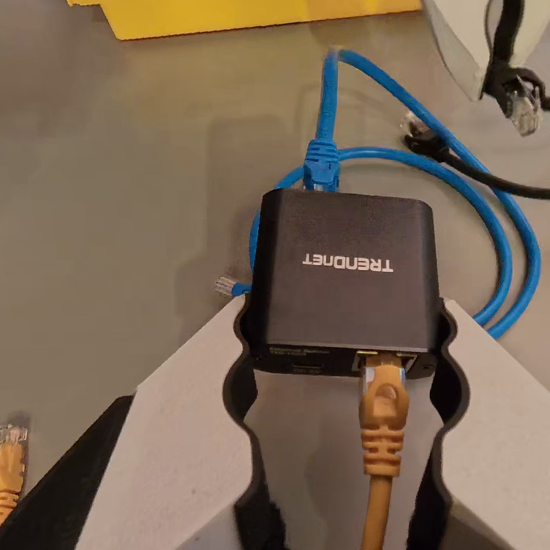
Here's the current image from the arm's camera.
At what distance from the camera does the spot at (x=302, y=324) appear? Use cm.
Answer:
11.3 centimetres
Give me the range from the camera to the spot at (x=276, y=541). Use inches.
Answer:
6.5 inches
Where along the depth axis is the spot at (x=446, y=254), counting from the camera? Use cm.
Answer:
23.8 centimetres
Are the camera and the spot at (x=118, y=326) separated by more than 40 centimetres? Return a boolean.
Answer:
false
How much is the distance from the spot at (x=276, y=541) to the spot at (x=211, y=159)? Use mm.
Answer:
221 millimetres
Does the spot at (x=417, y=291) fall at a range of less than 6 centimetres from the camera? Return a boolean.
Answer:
false
